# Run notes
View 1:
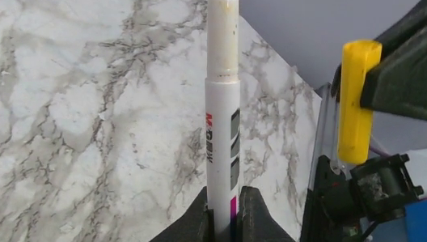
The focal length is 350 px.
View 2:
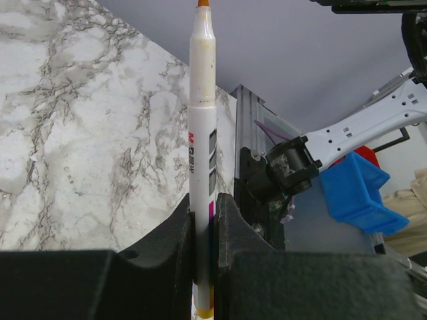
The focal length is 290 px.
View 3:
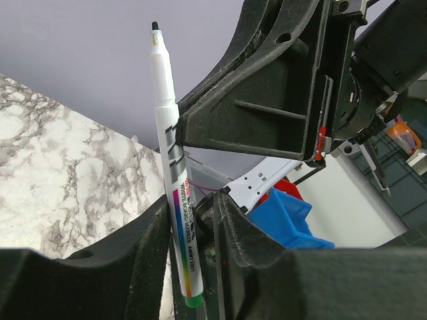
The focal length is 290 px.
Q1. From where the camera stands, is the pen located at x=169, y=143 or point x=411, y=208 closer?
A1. pen located at x=169, y=143

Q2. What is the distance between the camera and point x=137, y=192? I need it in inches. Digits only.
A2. 23.5

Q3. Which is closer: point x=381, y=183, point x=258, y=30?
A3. point x=258, y=30

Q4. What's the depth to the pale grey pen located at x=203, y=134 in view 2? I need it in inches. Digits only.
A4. 3.9

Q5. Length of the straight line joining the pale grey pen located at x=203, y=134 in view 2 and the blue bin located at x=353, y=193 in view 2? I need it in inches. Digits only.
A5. 26.6

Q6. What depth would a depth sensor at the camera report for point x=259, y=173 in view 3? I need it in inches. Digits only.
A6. 20.8

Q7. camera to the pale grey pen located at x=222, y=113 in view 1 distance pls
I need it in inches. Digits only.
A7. 3.8

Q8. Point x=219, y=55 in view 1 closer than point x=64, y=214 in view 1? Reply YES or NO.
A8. YES

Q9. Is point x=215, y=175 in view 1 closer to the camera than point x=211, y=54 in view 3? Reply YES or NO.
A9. YES

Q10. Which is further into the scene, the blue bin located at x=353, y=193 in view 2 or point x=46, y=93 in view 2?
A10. blue bin located at x=353, y=193 in view 2

